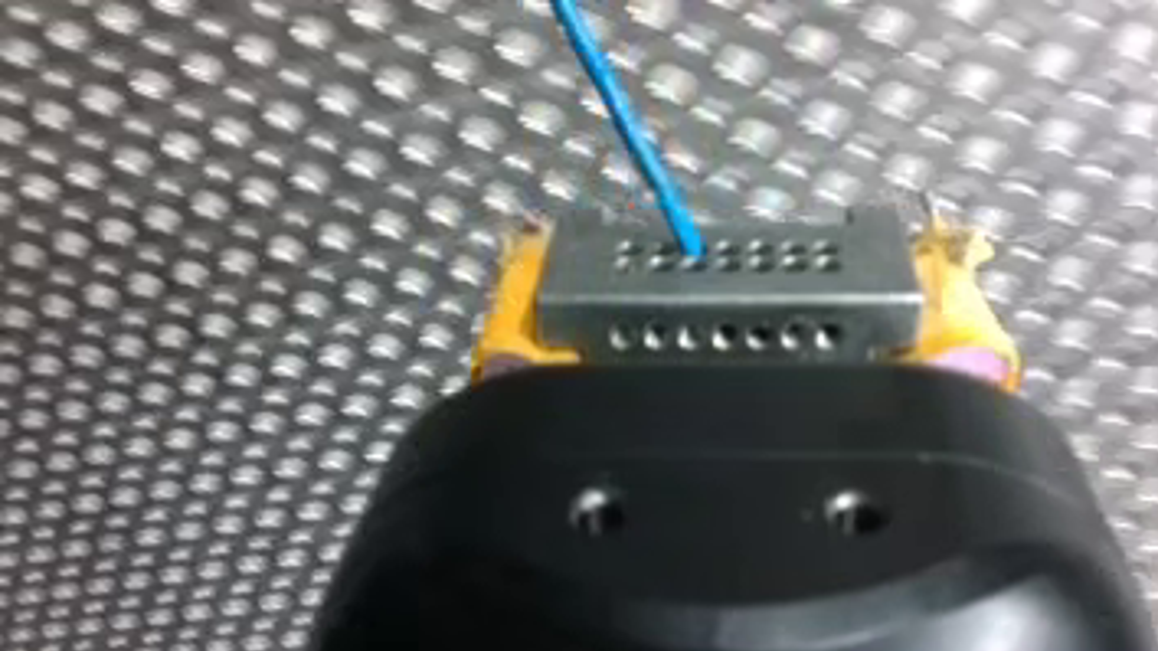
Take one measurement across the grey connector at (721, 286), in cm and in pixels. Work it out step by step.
Actual size ≈ 4.6 cm
Edge pixels: (537, 289), (913, 283)
Size in the image = √((913 - 537)² + (289 - 283)²) = 376 px
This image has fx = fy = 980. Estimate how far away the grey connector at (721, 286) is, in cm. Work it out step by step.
Depth = focal length · actual size / size in the image = 980 · 4.6 / 376 = 12.0 cm
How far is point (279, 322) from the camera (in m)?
0.344
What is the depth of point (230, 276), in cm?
33.7
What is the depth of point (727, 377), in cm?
9.4
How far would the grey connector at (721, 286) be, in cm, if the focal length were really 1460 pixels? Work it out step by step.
Depth = focal length · actual size / size in the image = 1460 · 4.6 / 376 = 17.9 cm
